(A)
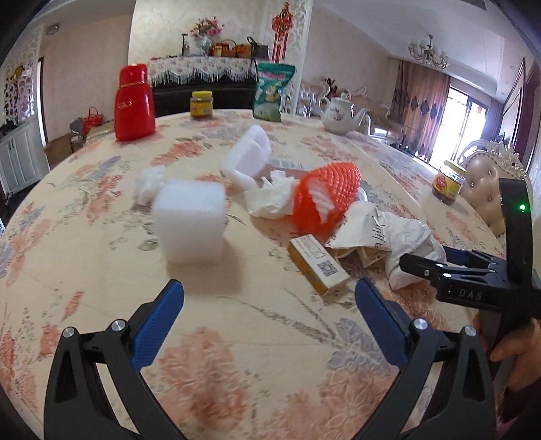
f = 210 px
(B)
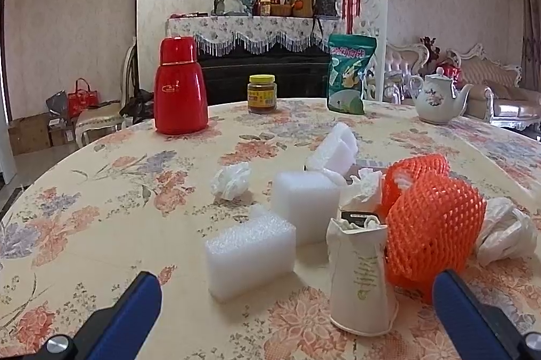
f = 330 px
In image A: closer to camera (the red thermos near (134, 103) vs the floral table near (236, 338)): the floral table
